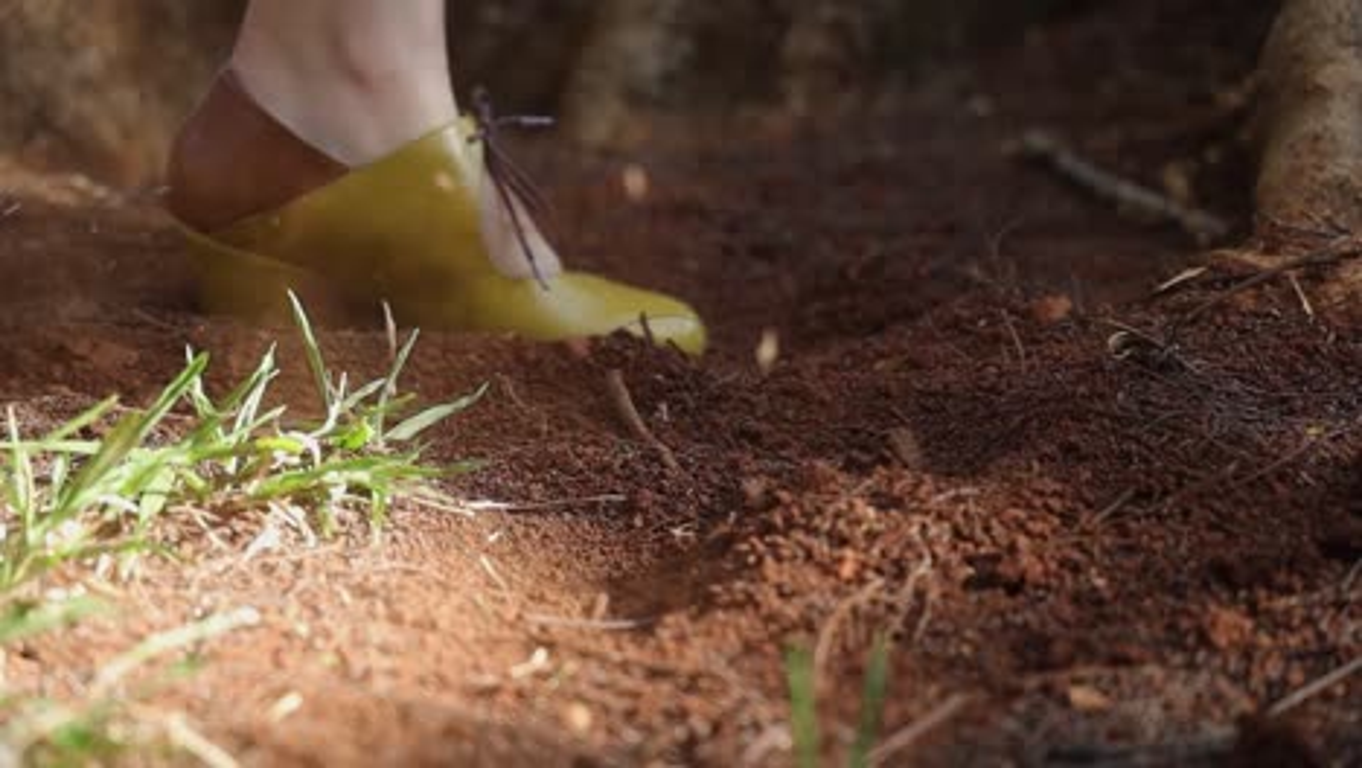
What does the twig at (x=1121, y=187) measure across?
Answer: ~0.013 m
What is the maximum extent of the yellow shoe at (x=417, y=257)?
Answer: ~0.239 m
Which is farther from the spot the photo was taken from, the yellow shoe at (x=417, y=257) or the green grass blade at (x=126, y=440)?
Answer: the yellow shoe
